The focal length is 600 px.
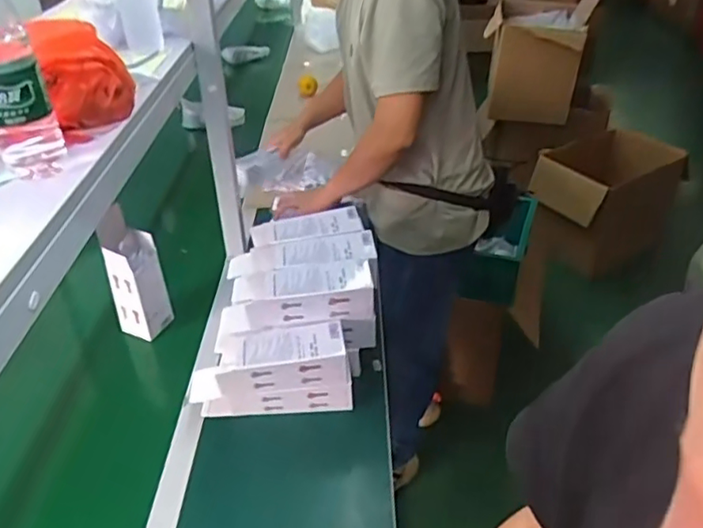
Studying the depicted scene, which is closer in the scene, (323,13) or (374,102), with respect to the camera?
(374,102)

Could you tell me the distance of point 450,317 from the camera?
5.337 feet

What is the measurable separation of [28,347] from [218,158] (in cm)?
59.7

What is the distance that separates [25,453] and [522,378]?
1302 millimetres

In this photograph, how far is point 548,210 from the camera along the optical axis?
1.938 metres

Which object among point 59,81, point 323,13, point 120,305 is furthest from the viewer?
point 323,13

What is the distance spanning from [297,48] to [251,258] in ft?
4.536

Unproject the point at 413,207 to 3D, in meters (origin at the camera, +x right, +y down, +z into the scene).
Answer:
(0.128, -0.118, 1.245)

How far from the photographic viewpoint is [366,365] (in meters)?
1.042

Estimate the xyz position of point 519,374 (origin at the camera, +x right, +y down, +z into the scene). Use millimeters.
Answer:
(492, 320, 1774)

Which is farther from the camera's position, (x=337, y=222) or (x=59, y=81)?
(x=337, y=222)

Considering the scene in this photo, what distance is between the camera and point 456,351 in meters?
1.686

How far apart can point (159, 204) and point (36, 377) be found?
0.579m

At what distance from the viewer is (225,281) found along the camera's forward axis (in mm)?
1037

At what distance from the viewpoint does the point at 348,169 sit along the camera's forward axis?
1272mm

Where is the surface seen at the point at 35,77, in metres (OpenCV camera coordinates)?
(-0.309, -0.182, 0.579)

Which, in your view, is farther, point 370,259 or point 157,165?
point 157,165

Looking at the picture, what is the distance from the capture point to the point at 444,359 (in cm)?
168.6

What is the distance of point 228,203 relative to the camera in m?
1.203

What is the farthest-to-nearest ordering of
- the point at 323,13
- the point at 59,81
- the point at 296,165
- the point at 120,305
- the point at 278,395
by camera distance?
the point at 323,13 > the point at 296,165 > the point at 120,305 > the point at 278,395 > the point at 59,81

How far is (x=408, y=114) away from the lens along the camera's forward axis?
41.87 inches

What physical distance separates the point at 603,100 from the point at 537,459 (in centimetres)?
223.4

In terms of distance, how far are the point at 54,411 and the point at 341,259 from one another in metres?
0.799
